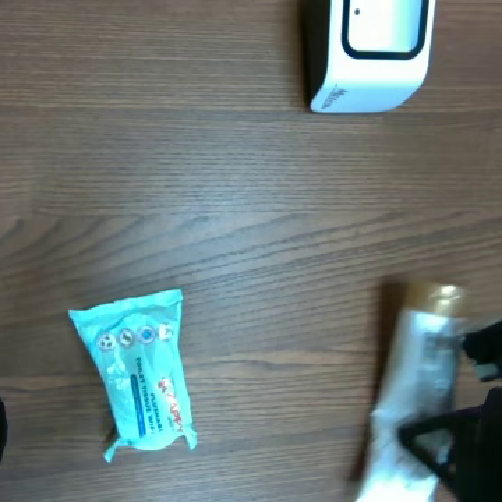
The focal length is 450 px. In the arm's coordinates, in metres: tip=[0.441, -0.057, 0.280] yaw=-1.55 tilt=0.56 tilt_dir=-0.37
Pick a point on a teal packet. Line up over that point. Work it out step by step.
Teal packet: pixel (128, 328)
Spot straight below the gripper: (156, 314)
Offset right in the picture: about -0.020 m
Offset up in the picture: about -0.011 m
Picture right, in the arm's axes = (cos(yaw), sin(yaw)) = (cos(-1.55), sin(-1.55)) = (0.021, -1.000)
Picture up, in the arm's axes = (-sin(yaw), cos(yaw)) = (1.000, 0.021)
Move = offset right * picture right + offset up * picture up = -0.020 * (0.021, -1.000) + (-0.011) * (1.000, 0.021) = (-0.011, 0.020) m
New position = tip + move = (0.441, -0.057) + (-0.011, 0.020) = (0.430, -0.037) m
Distance to move = sqrt((-0.011)^2 + 0.020^2) = 0.023 m
Already lined up (within 0.02 m)? 0.023 >= 0.02, so no
